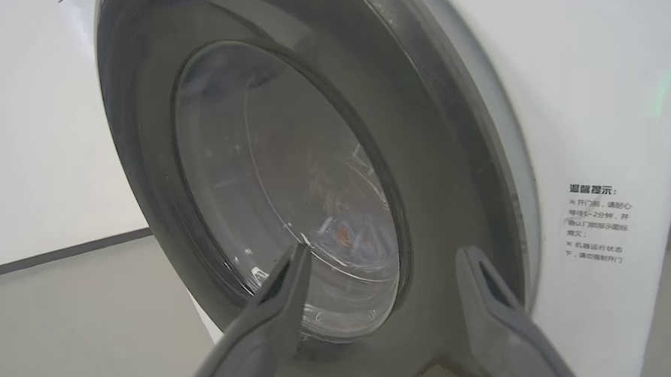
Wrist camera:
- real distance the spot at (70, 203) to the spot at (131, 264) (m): 0.36
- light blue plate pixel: Not in this picture
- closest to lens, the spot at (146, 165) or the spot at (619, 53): spot at (619, 53)
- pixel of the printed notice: (595, 223)
